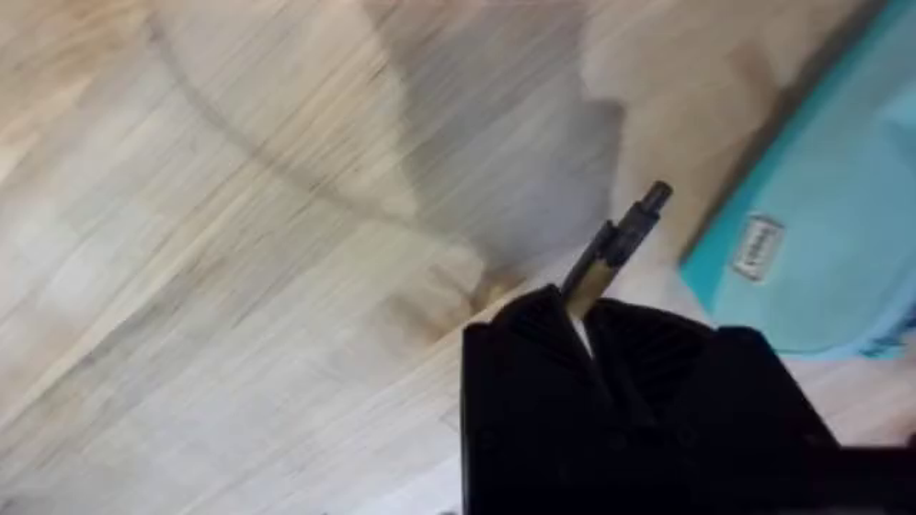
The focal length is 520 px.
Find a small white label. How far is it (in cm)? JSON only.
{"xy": [765, 231], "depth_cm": 26.4}
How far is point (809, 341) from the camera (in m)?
0.256
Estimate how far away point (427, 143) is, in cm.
27.3
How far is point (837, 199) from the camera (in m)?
0.232
